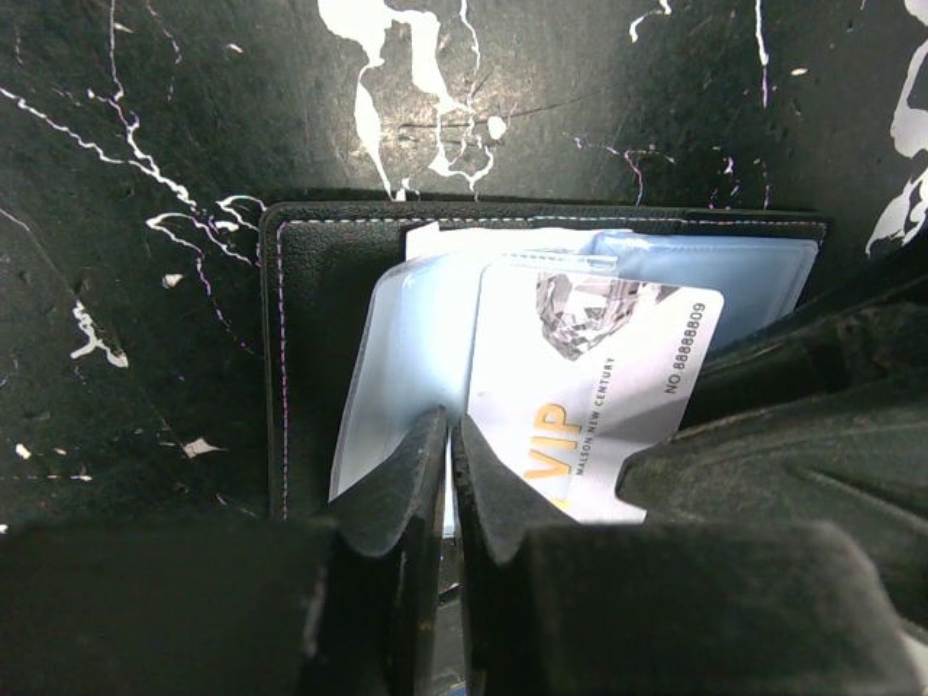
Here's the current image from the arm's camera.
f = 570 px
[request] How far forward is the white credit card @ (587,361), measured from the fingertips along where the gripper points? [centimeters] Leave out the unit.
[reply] 0.6
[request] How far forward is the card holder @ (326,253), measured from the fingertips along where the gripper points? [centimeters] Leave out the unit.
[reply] 1.0
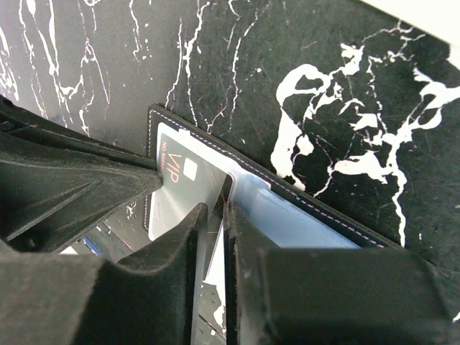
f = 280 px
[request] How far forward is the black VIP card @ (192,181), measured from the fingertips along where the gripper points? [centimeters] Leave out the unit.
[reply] 2.2
